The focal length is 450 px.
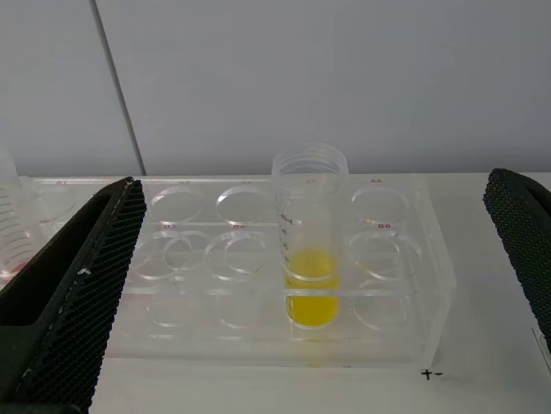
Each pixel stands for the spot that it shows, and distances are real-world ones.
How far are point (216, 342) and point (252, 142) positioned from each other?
17.7 centimetres

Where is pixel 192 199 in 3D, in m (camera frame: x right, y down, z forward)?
(-0.047, -0.004, 0.255)

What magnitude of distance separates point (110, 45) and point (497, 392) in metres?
0.330

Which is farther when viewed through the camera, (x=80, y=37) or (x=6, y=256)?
(x=80, y=37)

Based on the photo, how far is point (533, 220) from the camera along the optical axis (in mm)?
100

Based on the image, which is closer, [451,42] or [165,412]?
[165,412]

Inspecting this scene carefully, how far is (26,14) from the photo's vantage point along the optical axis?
0.314 metres

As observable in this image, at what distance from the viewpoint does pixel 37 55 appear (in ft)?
1.093

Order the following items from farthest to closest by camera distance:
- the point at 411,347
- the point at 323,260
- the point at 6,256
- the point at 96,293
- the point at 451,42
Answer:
the point at 451,42 → the point at 411,347 → the point at 6,256 → the point at 323,260 → the point at 96,293

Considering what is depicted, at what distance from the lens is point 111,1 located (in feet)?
1.003

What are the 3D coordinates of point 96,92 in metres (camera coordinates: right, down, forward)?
(-0.139, -0.089, 0.352)

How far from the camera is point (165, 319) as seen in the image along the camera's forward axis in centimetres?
26.3

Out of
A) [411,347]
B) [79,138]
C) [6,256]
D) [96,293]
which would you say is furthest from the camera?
[79,138]

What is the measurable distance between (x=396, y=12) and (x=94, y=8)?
0.207 meters

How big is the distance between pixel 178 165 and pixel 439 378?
26.6 centimetres

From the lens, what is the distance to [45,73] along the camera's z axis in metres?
0.343

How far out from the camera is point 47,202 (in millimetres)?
250

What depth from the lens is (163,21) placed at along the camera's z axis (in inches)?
12.33

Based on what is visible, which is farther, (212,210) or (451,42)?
(451,42)

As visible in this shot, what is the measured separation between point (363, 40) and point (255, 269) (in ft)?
0.582

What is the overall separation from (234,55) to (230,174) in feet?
0.358

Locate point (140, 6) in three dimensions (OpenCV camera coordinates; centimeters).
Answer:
(-9.2, -13.6, 30.7)

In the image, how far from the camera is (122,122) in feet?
1.211
